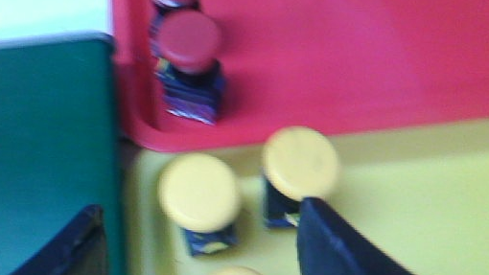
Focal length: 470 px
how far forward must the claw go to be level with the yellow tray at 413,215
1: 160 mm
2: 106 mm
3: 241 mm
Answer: 1
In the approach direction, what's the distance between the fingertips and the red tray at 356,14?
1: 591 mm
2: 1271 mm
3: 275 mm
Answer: 3
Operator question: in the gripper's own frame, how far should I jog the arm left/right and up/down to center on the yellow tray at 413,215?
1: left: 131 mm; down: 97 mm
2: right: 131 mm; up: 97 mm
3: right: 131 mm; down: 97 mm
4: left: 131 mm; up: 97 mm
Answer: 3
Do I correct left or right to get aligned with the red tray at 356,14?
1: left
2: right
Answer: 2
